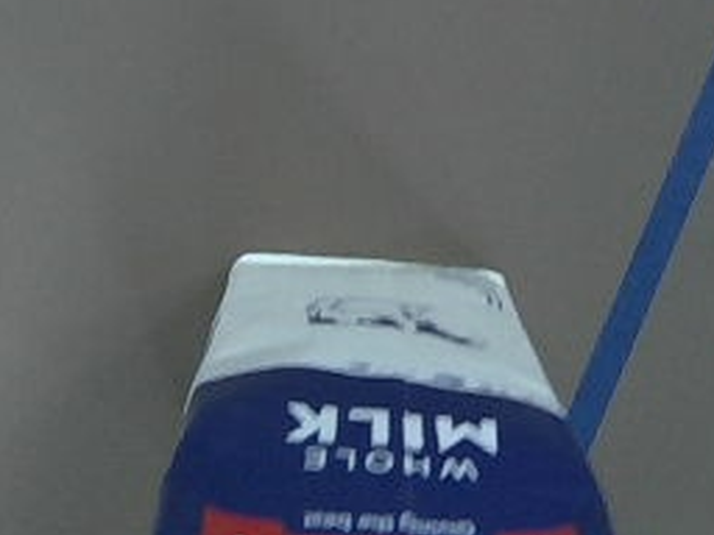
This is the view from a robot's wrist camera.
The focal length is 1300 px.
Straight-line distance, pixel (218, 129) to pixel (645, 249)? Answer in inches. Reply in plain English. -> The distance from pixel (218, 129) to pixel (645, 249) is 4.8 in.
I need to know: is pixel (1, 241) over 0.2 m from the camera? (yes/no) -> yes
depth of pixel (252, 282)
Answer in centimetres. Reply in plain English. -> The depth of pixel (252, 282) is 33.1 cm.
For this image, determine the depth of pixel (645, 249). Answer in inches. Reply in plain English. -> Pixel (645, 249) is at a depth of 14.2 in.
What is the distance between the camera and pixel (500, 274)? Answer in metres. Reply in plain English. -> From where the picture was taken, pixel (500, 274) is about 0.361 m away.
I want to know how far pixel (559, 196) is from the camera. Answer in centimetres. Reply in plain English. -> The z-distance from the camera to pixel (559, 196) is 35.6 cm.
